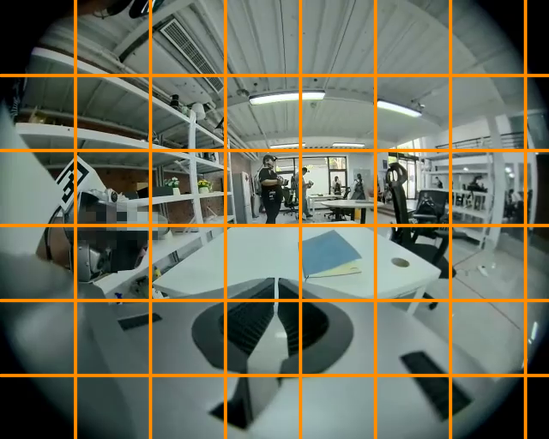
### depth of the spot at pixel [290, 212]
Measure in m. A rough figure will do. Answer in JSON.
{"answer_m": 5.6}

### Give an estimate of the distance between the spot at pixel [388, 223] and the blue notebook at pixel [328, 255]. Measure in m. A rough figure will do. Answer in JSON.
{"answer_m": 4.4}

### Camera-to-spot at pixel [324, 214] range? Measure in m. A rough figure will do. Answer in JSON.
{"answer_m": 4.3}

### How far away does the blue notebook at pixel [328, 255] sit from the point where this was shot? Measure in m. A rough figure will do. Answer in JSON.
{"answer_m": 0.3}

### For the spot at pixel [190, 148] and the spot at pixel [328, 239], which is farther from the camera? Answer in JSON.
{"answer": "spot at pixel [190, 148]"}

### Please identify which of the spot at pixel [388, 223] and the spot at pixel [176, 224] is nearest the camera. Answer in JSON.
{"answer": "spot at pixel [176, 224]"}

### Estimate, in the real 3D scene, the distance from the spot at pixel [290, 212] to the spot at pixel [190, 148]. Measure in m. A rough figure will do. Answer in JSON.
{"answer_m": 4.8}

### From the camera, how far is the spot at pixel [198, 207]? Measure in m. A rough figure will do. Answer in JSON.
{"answer_m": 1.3}

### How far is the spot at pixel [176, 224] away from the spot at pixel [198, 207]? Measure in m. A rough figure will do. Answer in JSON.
{"answer_m": 0.7}

